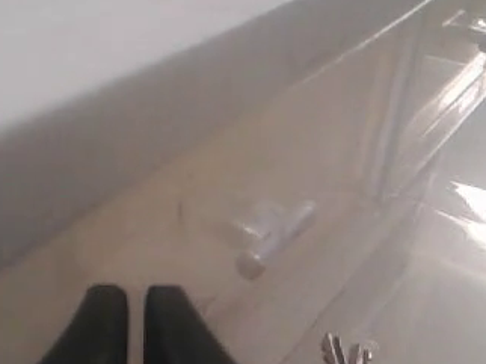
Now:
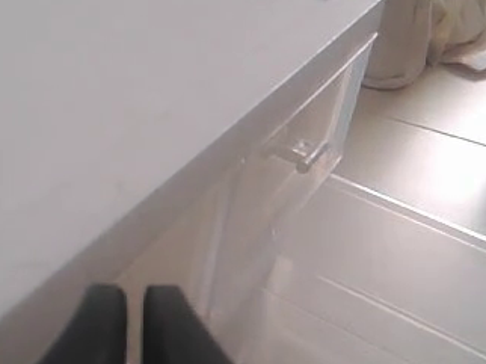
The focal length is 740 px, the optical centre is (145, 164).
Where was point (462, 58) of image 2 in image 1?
out of view
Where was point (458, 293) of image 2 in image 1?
out of view
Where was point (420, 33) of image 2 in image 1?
out of view
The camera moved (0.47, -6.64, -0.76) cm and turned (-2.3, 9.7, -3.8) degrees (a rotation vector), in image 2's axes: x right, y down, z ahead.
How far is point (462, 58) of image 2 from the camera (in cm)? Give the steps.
In image 1: out of view, so can't triangulate
Depth by eye ≈ 113.2 cm
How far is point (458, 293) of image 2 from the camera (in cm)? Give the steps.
In image 1: out of view, so can't triangulate
Depth by eye ≈ 58.7 cm
